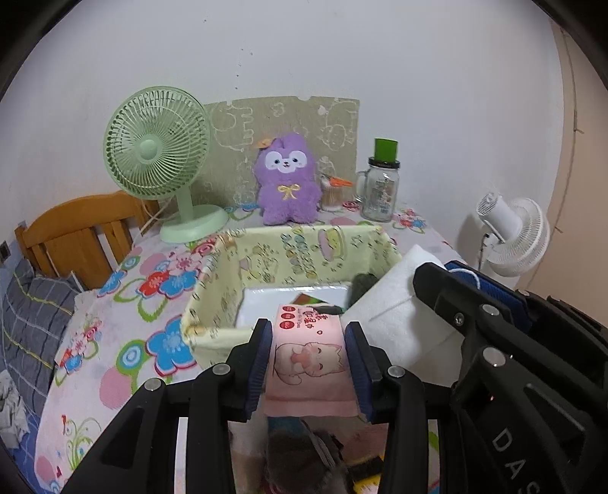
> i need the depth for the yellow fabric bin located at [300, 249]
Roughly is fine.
About 11 inches.
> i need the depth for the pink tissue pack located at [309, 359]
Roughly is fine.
About 4 inches.
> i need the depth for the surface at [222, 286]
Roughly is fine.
About 9 inches.
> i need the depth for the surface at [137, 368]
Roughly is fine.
About 8 inches.
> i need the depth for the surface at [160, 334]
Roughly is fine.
About 10 inches.
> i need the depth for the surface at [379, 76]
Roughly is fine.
About 17 inches.
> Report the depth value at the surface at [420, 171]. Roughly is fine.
About 23 inches.
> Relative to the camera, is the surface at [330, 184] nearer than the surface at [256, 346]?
No.
